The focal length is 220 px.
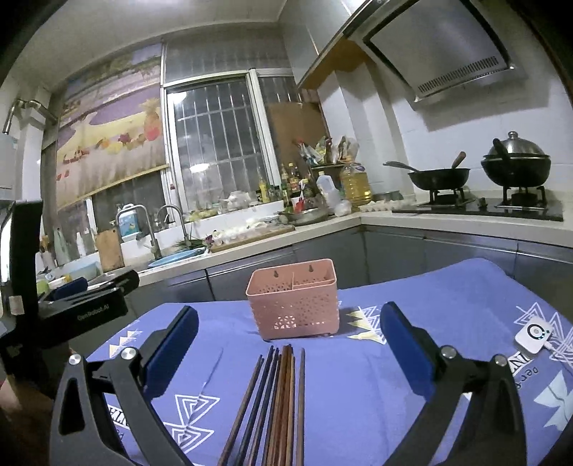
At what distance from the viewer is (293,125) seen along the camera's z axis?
1.507 meters

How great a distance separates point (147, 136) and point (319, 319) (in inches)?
62.73

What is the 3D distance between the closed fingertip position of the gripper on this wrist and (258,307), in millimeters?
275

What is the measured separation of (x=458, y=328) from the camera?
0.278 metres

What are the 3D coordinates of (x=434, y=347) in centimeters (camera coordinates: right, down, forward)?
(6.1, 4.2, 7.0)

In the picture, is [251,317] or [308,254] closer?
[251,317]

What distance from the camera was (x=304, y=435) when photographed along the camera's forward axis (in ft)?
0.624

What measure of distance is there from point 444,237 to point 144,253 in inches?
61.64

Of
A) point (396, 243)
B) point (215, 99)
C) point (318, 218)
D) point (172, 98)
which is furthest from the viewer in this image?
point (215, 99)

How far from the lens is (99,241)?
1075mm

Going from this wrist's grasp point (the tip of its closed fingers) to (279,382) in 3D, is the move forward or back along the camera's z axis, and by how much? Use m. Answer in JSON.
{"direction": "forward", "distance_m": 0.155}

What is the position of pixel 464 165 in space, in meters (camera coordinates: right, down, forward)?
(0.926, -0.423, 0.824)

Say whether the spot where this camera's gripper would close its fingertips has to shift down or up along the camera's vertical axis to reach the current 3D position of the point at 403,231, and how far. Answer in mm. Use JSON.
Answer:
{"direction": "up", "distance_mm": 95}

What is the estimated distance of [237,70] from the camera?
4.416 ft

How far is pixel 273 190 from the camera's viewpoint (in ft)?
4.828

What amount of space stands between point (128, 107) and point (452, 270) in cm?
207.2

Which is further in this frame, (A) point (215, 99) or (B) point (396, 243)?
(A) point (215, 99)

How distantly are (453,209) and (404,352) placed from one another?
804 millimetres

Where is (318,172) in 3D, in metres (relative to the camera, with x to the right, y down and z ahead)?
(0.192, -0.464, 1.349)

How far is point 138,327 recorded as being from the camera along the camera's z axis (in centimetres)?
51.4

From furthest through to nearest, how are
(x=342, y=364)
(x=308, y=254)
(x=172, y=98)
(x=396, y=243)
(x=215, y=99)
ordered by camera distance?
(x=215, y=99) > (x=172, y=98) > (x=308, y=254) > (x=396, y=243) > (x=342, y=364)

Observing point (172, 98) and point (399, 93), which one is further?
point (172, 98)

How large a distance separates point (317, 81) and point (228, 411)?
1862mm

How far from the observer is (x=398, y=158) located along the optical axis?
116.8 centimetres

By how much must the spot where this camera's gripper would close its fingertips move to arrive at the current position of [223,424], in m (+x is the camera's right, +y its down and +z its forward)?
(-0.088, 0.206, 0.087)

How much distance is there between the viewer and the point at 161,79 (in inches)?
44.78

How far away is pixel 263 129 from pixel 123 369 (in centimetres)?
165.9
